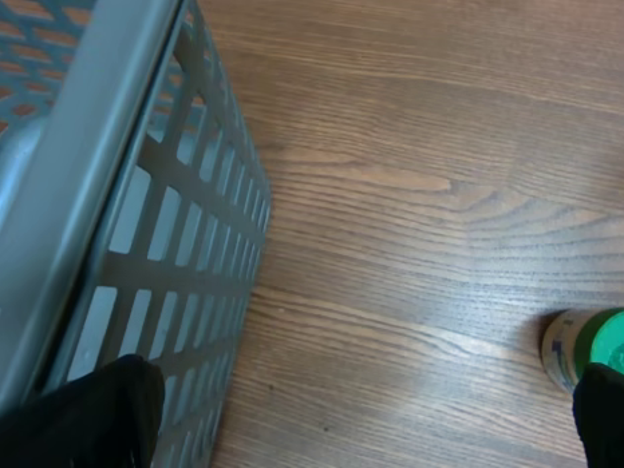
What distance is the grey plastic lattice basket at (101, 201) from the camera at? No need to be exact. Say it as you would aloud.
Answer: eight centimetres
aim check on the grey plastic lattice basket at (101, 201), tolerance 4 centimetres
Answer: no
